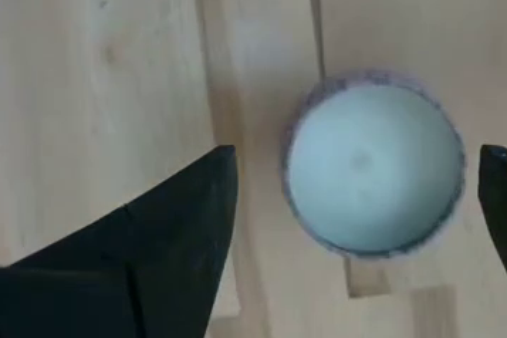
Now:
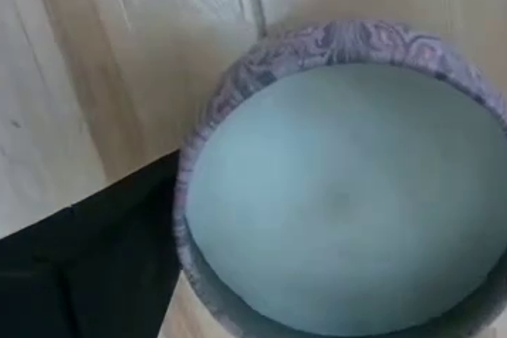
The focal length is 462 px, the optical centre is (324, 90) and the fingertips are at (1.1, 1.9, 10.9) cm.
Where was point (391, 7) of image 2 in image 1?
[391, 62]
